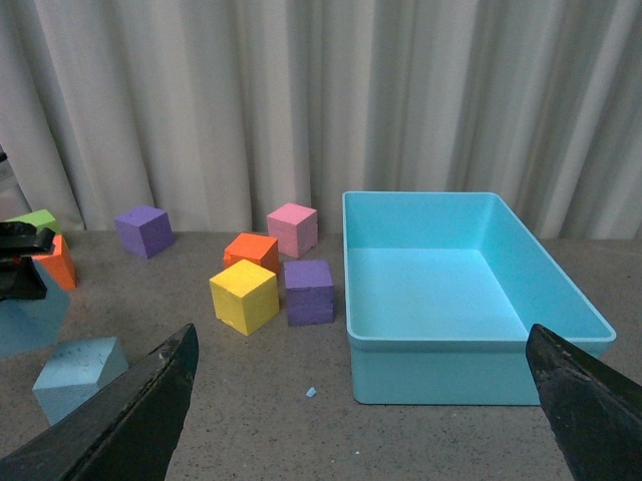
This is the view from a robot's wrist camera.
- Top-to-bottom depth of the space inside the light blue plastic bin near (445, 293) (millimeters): 96
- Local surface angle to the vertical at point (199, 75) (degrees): 4
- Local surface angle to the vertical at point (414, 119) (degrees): 1
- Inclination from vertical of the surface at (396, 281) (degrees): 89
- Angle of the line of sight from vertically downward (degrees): 61
